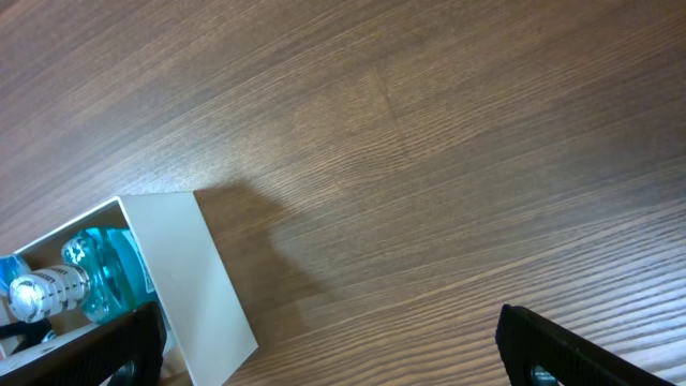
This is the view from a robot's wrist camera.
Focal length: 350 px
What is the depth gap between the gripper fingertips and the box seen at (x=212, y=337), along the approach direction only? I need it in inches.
about 6 inches

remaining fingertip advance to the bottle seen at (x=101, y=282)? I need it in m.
about 0.13 meters

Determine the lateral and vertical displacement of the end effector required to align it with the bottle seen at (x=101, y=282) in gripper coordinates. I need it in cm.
18 centimeters left, 9 centimeters down

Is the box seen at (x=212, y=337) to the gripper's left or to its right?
left

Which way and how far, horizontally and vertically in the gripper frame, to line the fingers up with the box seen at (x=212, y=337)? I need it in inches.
5 inches left, 7 inches down

